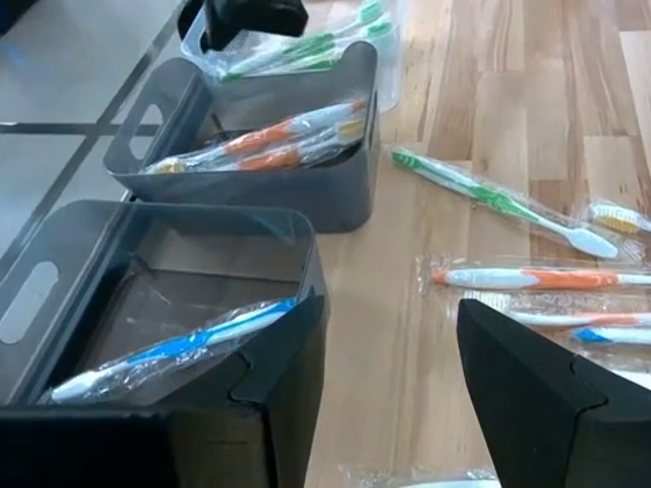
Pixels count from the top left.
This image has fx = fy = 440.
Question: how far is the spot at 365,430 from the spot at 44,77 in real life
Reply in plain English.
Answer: A straight line from the spot at 44,77 to the spot at 365,430 would be 120.2 inches long.

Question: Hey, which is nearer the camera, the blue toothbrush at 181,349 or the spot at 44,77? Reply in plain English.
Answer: Of the blue toothbrush at 181,349 and the spot at 44,77, the one in front from the camera's view is the blue toothbrush at 181,349.

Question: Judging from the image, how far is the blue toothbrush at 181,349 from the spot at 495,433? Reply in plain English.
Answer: The estimated distance from the spot at 495,433 to the blue toothbrush at 181,349 is 10.5 inches.

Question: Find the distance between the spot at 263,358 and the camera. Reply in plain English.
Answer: The z-distance from the camera to the spot at 263,358 is 2.9 inches.

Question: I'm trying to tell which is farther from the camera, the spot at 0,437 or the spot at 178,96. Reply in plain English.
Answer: Of the spot at 0,437 and the spot at 178,96, the one farther from the camera is the spot at 178,96.

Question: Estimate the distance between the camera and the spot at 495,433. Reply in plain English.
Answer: As far as I can tell, the spot at 495,433 is 3.2 inches from the camera.

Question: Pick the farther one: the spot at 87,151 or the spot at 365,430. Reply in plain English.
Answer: Given the spot at 87,151 and the spot at 365,430, the farther one from the lens is the spot at 87,151.

